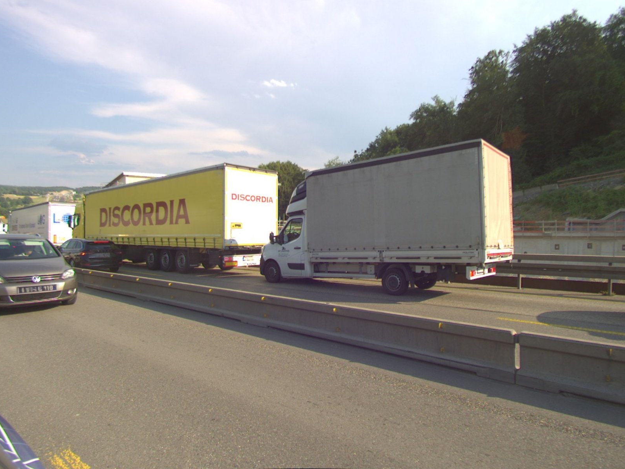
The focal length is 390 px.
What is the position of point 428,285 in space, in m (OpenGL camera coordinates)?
(3.21, -1.37, -10.88)

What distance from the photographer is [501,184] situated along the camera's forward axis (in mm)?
9414

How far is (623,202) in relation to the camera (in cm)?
4218

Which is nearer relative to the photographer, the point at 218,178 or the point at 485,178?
the point at 485,178

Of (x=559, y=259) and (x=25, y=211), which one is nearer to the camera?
(x=559, y=259)

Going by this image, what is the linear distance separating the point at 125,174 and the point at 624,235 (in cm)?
5091

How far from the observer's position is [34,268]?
8.25m

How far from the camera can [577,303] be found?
8.56m

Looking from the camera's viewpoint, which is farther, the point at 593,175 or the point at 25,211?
the point at 593,175

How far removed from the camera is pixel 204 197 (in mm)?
14347

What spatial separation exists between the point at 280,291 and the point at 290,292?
25.1 inches

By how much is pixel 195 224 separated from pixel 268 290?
531 centimetres

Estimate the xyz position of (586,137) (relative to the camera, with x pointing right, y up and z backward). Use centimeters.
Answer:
(4806, 1657, -6880)

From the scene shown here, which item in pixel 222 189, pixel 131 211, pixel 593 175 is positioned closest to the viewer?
pixel 222 189

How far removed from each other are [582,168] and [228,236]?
64423mm

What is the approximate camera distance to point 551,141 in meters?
68.8

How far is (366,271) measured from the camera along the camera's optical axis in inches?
418

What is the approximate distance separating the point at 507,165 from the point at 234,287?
26.8 feet

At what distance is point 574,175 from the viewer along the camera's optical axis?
59607 millimetres

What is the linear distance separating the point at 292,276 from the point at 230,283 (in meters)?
2.36

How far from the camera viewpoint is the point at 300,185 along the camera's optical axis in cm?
1169

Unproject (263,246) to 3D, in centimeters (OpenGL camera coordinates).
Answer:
(-159, -38, -1270)

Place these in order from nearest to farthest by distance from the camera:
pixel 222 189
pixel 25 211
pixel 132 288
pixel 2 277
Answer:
1. pixel 2 277
2. pixel 132 288
3. pixel 222 189
4. pixel 25 211
